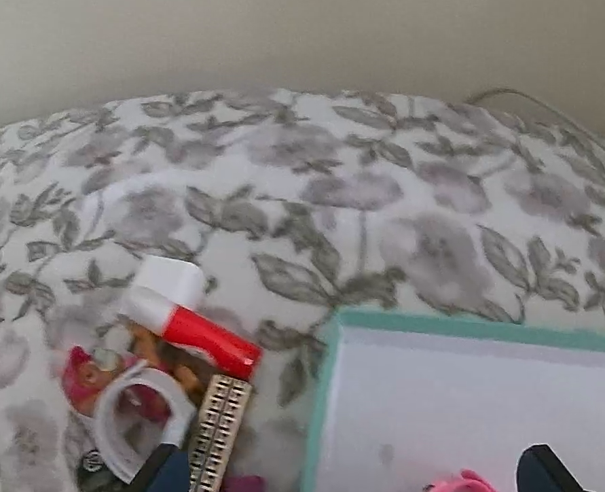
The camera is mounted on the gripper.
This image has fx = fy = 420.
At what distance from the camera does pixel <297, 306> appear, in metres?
Approximately 0.246 meters.
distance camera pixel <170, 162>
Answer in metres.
I'd say 0.353 meters.
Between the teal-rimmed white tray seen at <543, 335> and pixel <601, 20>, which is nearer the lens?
The nearer one is the teal-rimmed white tray seen at <543, 335>.
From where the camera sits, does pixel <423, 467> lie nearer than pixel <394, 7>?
yep
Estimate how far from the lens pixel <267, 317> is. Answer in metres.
It's 0.243 meters away.
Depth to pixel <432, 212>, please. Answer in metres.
Estimated at 0.287 meters.
